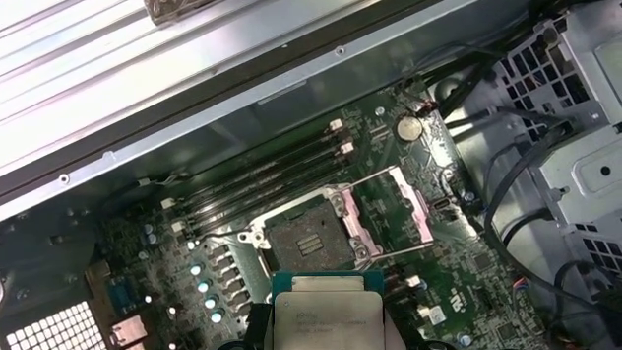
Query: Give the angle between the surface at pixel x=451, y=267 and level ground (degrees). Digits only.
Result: 2
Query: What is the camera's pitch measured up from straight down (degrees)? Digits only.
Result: 5
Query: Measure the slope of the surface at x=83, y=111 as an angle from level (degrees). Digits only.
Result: 0
